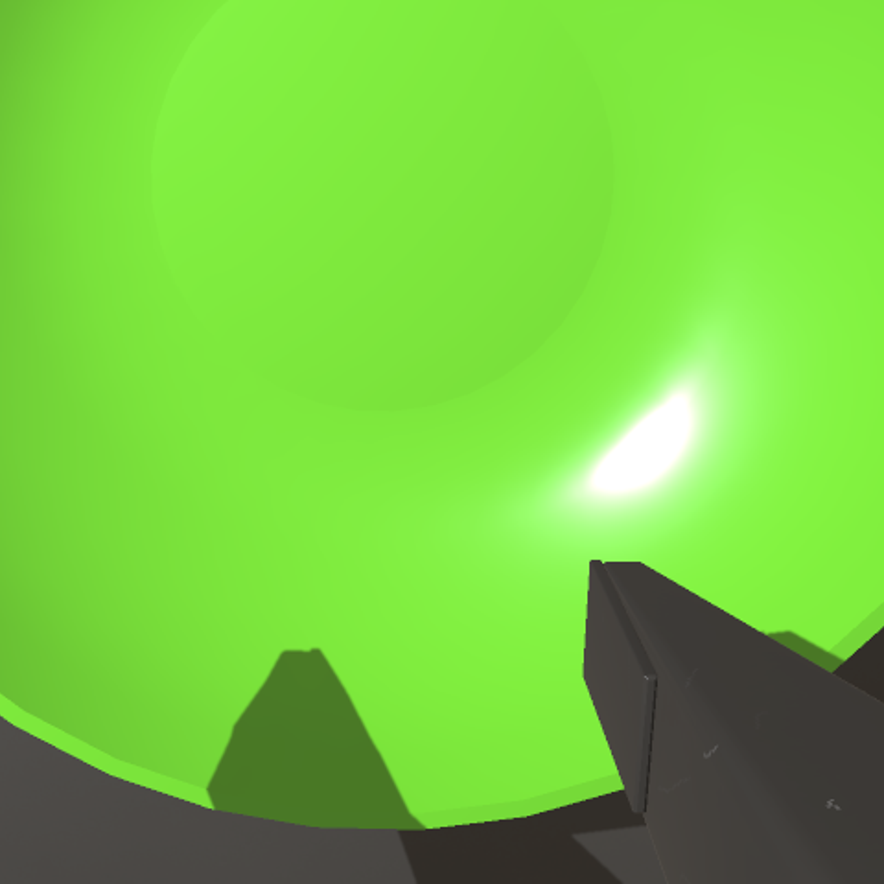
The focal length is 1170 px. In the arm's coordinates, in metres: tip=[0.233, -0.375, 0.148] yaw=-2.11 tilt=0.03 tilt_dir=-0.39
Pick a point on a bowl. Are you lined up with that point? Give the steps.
Bowl: pixel (382, 343)
Spot straight below the gripper: (300, 419)
Gap right in the picture ≈ 0.014 m
Gap up in the picture ≈ 0.013 m
Picture right, in the arm's axes = (cos(yaw), sin(yaw)) = (cos(-2.11), sin(-2.11)) = (-0.513, -0.858)
Picture up, in the arm's axes = (-sin(yaw), cos(yaw)) = (0.858, -0.513)
Move = gap right * picture right + gap up * picture up = 0.014 * (-0.513, -0.858) + 0.013 * (0.858, -0.513) = (0.004, -0.019) m
Target = tip + move = (0.233, -0.375) + (0.004, -0.019) = (0.237, -0.394) m
Distance to move = sqrt(0.004^2 + (-0.019)^2) = 0.019 m
Lined up (within 0.02 m)? 0.019 < 0.02, so yes
